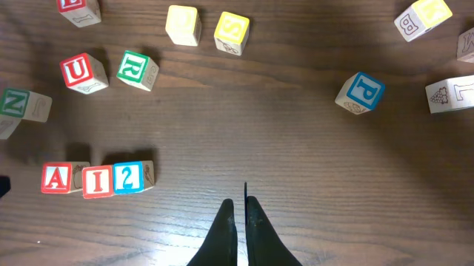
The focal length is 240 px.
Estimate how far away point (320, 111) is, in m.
0.264
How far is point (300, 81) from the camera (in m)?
0.268
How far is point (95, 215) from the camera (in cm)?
26.2
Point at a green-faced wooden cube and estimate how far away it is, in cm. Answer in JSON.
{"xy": [137, 74], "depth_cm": 24.4}
